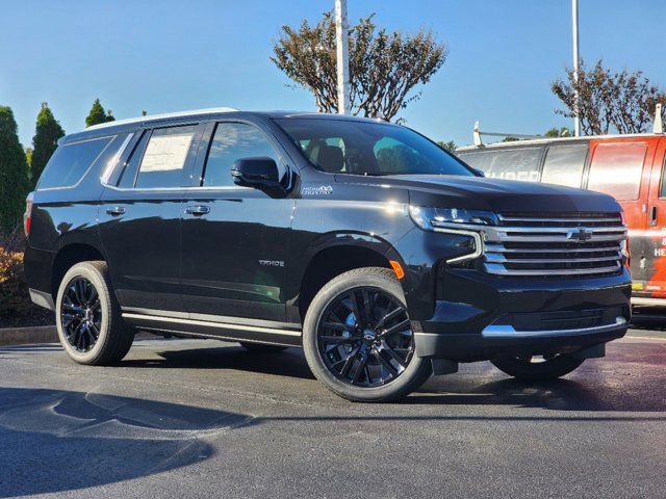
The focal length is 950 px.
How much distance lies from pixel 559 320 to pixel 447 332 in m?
0.70

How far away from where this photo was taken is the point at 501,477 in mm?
4340

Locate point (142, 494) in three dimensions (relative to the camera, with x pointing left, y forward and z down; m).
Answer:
(0.83, 4.15, 1.07)

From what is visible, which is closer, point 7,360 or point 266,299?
point 266,299

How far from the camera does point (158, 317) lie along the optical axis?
7.28 meters

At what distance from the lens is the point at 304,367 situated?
310 inches

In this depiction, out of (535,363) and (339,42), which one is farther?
(339,42)

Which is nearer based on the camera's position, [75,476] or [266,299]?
[75,476]

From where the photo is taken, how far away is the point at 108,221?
25.0 feet

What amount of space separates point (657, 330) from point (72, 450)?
8.02 metres

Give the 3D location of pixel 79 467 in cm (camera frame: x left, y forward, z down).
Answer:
(122, 460, 105)

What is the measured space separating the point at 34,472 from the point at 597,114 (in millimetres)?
29375

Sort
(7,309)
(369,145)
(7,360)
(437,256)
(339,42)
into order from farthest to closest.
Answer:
(339,42) > (7,309) > (7,360) > (369,145) > (437,256)

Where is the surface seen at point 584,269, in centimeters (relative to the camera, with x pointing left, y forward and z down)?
(-155, 589, 13)

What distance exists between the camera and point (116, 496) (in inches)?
163

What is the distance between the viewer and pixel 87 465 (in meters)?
4.63

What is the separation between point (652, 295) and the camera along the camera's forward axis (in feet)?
35.5

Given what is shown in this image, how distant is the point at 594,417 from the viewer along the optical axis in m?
5.62

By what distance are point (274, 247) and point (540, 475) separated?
2638mm

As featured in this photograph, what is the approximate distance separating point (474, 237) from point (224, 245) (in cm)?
195

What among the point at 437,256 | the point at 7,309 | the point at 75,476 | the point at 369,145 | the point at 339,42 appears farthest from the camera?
the point at 339,42

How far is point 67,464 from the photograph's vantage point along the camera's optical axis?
4.66 m

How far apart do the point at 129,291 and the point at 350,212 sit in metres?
2.32
